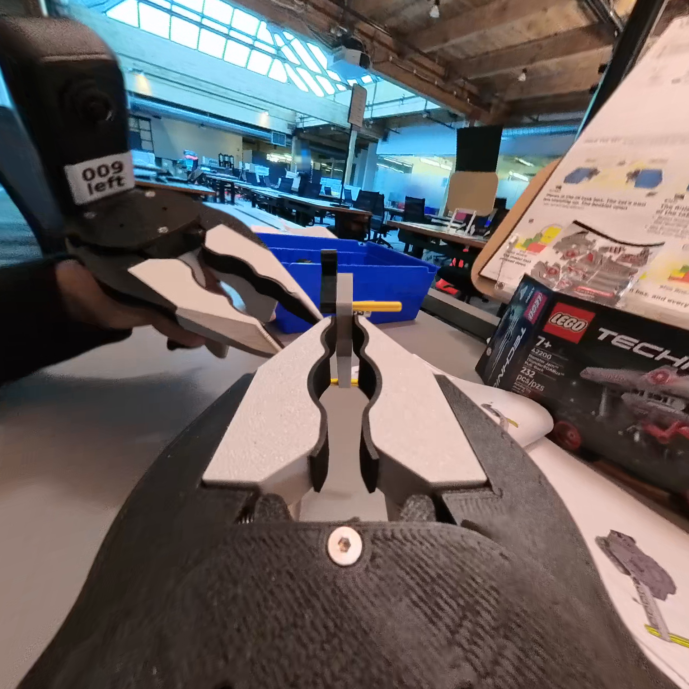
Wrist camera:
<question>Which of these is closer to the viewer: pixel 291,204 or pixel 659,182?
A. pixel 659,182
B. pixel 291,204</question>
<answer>A. pixel 659,182</answer>
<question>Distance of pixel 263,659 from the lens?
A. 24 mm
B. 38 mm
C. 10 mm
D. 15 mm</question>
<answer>B. 38 mm</answer>
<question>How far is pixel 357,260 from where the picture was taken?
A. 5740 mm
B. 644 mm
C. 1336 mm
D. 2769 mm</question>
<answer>B. 644 mm</answer>
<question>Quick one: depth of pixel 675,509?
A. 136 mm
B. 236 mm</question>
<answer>B. 236 mm</answer>
